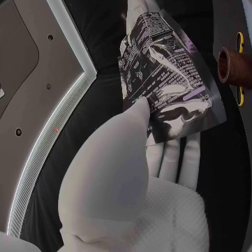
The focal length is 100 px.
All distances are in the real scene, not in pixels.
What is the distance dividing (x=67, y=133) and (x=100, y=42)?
112.7 centimetres

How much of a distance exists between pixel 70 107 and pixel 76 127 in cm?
36.7

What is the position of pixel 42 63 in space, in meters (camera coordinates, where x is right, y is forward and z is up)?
(-1.030, 0.799, 0.631)

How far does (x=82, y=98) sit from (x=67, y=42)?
737 millimetres

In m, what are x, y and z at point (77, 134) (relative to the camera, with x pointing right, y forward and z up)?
(-0.545, 0.982, -0.076)

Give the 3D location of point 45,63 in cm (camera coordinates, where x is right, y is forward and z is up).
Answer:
(-101.1, 83.2, 64.1)

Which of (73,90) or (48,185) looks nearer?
(48,185)

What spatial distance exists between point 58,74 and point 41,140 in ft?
2.472

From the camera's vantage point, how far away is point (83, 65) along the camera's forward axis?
133.3cm

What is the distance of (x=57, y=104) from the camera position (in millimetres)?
1088

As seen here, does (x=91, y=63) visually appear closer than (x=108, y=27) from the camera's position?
No

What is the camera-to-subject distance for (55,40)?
33.68 inches

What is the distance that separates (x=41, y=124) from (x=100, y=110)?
0.834 metres

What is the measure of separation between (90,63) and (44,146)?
127.2 centimetres

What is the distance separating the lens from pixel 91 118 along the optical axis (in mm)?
1018

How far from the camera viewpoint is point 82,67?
1.319m

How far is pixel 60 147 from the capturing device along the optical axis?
39.05 inches

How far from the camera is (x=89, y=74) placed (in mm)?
1454

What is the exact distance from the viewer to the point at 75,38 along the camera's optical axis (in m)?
1.084

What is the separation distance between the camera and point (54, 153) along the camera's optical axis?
978 millimetres
